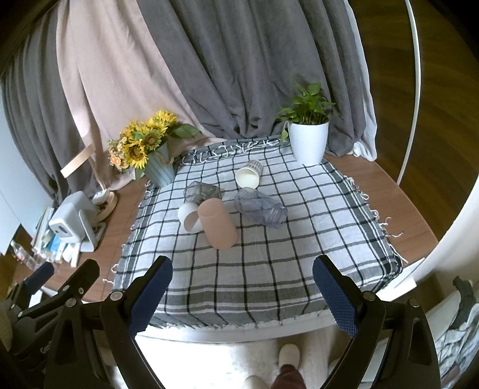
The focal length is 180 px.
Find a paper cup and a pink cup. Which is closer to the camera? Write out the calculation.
Paper cup: at (248, 176), depth ~ 52.8 cm
Pink cup: at (220, 230), depth ~ 37.9 cm
Comparison: 37.9 < 52.8
Closer to the camera: pink cup
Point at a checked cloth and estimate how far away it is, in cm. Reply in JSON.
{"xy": [257, 281], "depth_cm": 34.3}
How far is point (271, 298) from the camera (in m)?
0.312
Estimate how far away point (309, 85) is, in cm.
49.7
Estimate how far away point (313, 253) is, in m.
0.361
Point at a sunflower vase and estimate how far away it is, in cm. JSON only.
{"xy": [158, 169], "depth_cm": 60.7}
